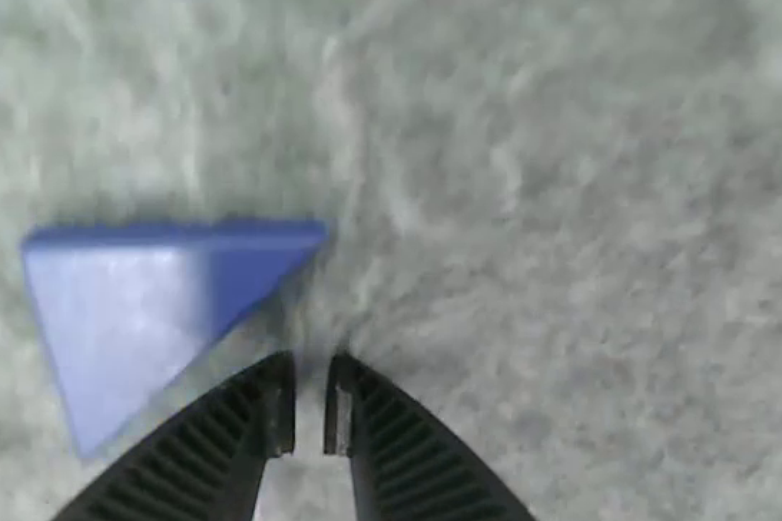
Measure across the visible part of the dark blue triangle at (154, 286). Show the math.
Real size ~ 2.7 cm
Endpoints: (97, 224), (209, 347)
Apparent size = sqrt((209 - 97)**2 + (347 - 224)**2) = 166 px
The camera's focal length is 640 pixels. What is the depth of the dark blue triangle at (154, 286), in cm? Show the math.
Depth = focal length * real size / apparent size = 640 * 2.7 / 166 = 10.4 cm
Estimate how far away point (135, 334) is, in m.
0.11
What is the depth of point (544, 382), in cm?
11.8
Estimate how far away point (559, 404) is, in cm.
12.0
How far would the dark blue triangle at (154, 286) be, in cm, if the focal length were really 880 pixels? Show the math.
Depth = focal length * real size / apparent size = 880 * 2.7 / 166 = 14.3 cm
